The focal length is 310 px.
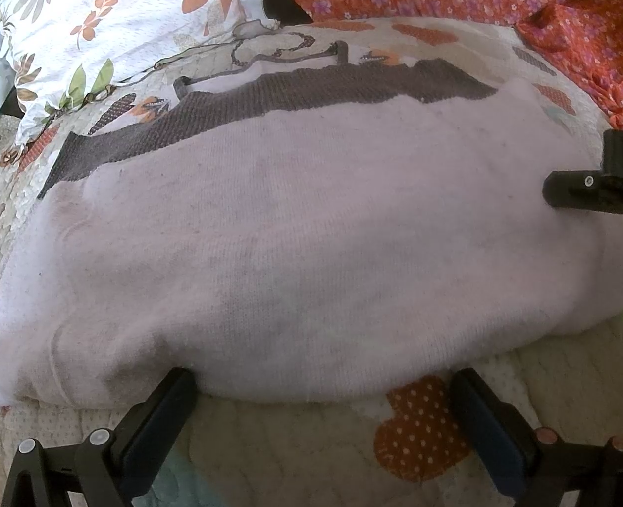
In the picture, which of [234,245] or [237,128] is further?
[237,128]

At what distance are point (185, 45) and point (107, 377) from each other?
405 mm

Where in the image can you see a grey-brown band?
(294,91)

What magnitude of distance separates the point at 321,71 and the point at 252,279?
0.657ft

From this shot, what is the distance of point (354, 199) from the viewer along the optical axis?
10.7 centimetres

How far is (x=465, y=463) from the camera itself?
0.258ft

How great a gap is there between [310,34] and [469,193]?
1.052ft

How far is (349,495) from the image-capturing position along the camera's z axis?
7.8 centimetres

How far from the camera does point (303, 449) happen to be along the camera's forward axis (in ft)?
0.29

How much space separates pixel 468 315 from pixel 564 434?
0.249 feet

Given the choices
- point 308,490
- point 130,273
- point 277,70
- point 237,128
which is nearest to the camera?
point 308,490

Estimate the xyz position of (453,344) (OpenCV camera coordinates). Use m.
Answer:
(0.045, 0.028, 0.086)

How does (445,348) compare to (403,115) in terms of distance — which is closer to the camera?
(445,348)

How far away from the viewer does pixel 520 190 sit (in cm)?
12.5

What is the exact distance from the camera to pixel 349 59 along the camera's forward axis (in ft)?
0.79

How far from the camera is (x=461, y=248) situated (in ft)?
0.34

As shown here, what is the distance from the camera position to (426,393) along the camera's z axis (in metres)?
0.10

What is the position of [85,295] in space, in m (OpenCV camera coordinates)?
(-0.096, 0.015, 0.102)
